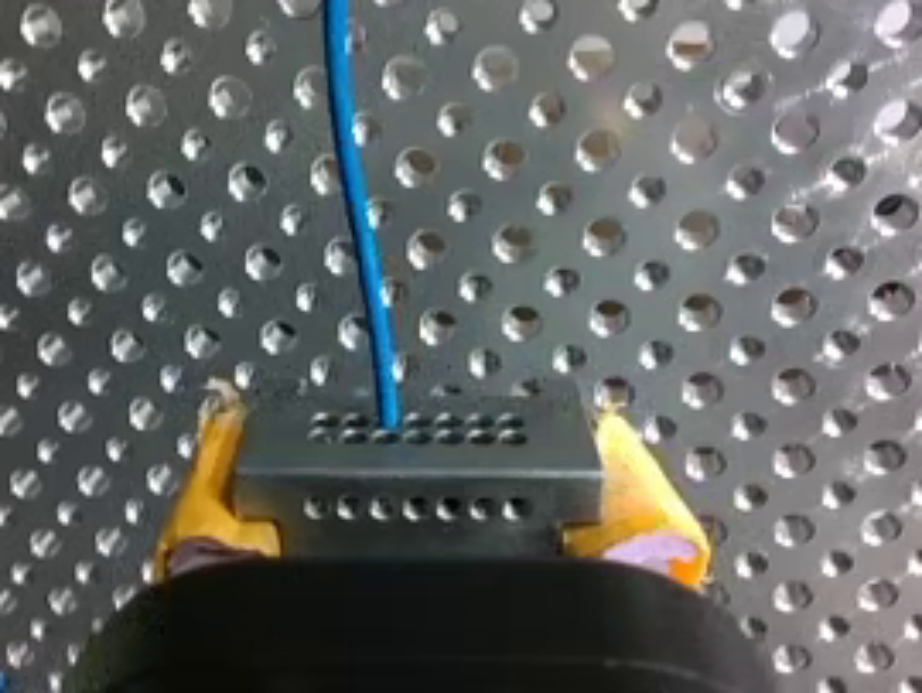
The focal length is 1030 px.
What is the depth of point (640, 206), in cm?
22.7
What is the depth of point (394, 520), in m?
0.12
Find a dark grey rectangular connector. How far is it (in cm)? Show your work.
Location: (469, 483)
Opposite edges: (237, 469), (599, 469)
Size in the image = 599 - 237 = 362 px
True size: about 4.0 cm
Depth = focal length * true size / size in the image = 1030 * 4.0 / 362 = 11.4 cm
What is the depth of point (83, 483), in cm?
28.2
